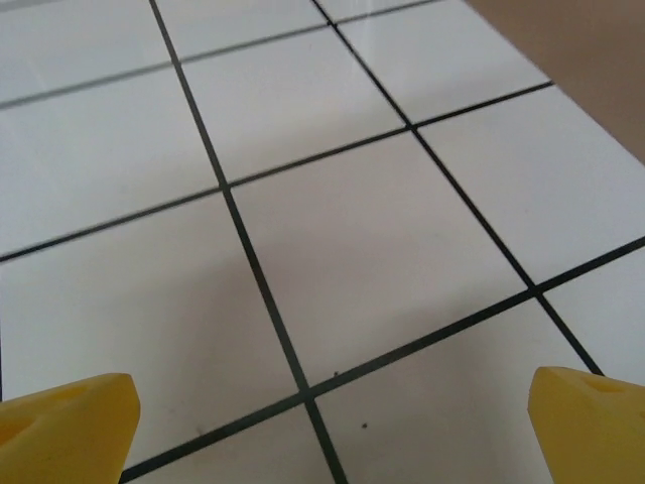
Q1. please estimate depth for point (222, 247)
(Unit: cm)
A1. The camera is 17 centimetres from point (222, 247).

Q2. From this vantage point, how far off is point (604, 22)? (Unit: cm)
A2. I'd estimate 22 centimetres.

Q3. Which lies at the greater depth: point (115, 453) or point (48, 90)?
A3. Point (48, 90) lies farther out.

Q4. Looking at this photo, would you say point (403, 161) is nearer to the camera than point (100, 249)? Write 1 for yes and 0 for no.
A4. 0

Q5. Give me the depth of point (192, 420). (Unit: cm)
A5. Close to 14 centimetres.

